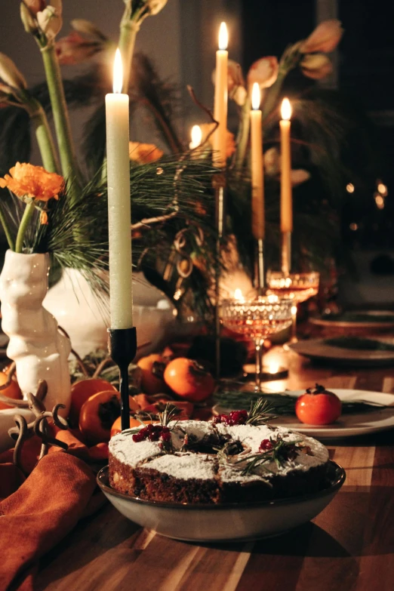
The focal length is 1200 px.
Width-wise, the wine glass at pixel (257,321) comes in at 10 cm.
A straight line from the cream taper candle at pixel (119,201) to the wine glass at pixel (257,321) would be 59 cm long.
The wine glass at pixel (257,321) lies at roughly 175 cm from the camera.
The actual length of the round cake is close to 19 cm.
